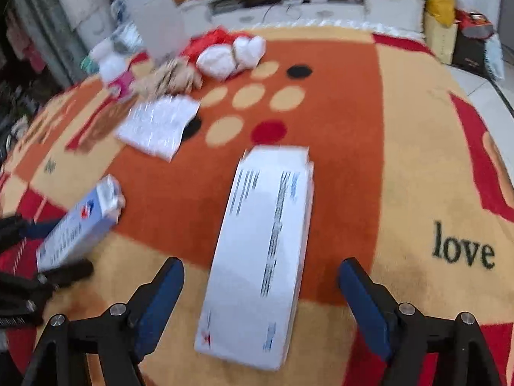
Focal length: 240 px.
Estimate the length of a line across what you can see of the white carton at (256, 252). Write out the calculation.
True span ~ 4.7 cm
Edges: (217, 244), (303, 262)
Span in the image = sqrt((303 - 217)**2 + (262 - 244)**2) = 88 px
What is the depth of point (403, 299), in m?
0.101
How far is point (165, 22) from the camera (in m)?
0.227
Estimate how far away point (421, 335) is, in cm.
5.2
